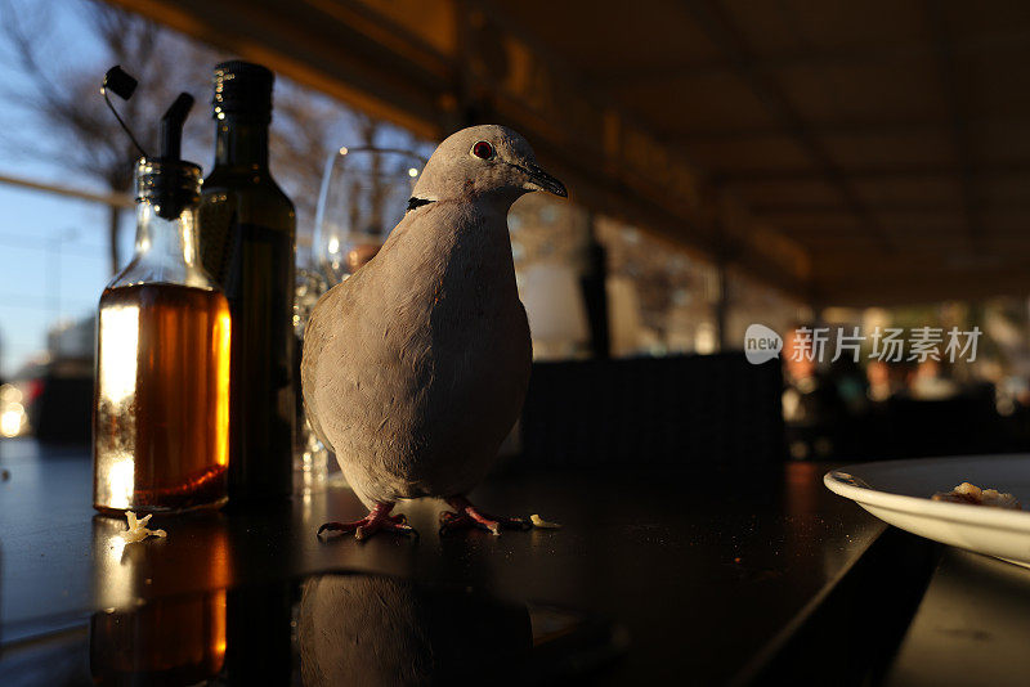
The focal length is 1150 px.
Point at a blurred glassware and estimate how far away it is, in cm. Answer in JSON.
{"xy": [345, 250], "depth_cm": 76.1}
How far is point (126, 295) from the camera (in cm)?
64.1
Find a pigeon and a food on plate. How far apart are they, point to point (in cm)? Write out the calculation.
Pigeon: pixel (429, 341), depth ~ 55.8 cm
Food on plate: pixel (979, 497), depth ~ 54.2 cm
Offset across the image ~ 27.1 cm
Depth offset = 55.8 - 54.2 = 1.6 cm
Distance = sqrt(offset across the image**2 + depth offset**2) = sqrt(27.1**2 + 1.6**2) = 27.1 cm
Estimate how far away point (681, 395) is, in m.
1.020
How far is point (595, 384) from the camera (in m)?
1.058
